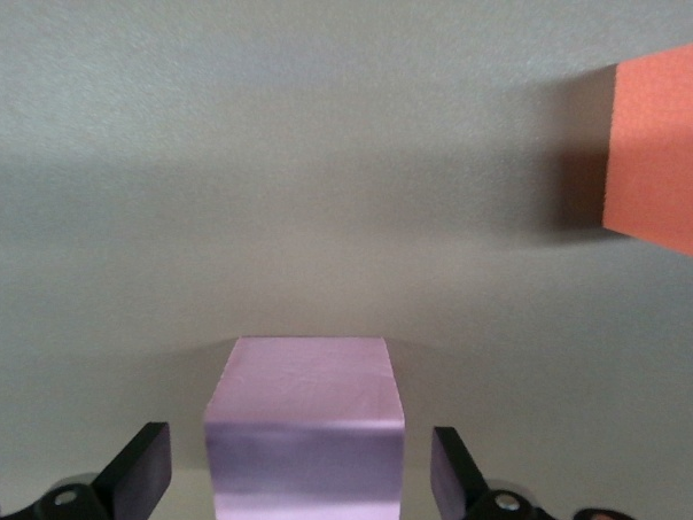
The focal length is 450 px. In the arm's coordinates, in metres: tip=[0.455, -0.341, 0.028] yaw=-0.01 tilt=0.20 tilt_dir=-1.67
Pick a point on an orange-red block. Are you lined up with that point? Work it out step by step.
Orange-red block: pixel (653, 161)
Where the gripper would land: (301, 448)
Offset right in the picture ≈ 0.115 m
Offset up in the picture ≈ 0.100 m
Picture right, in the arm's axes = (cos(yaw), sin(yaw)) = (cos(-0.01), sin(-0.01)) = (1.000, -0.010)
Picture up, in the arm's axes = (-sin(yaw), cos(yaw)) = (0.010, 1.000)
Move = offset right × picture right + offset up × picture up = 0.115 × (1.000, -0.010) + 0.100 × (0.010, 1.000) = (0.116, 0.099) m
New position = tip + move = (0.455, -0.341) + (0.116, 0.099) = (0.571, -0.242) m
Length of the move = √(0.116² + 0.099²) = 0.153 m
Lined up (within 0.02 m)? 0.153 ≥ 0.02, so no
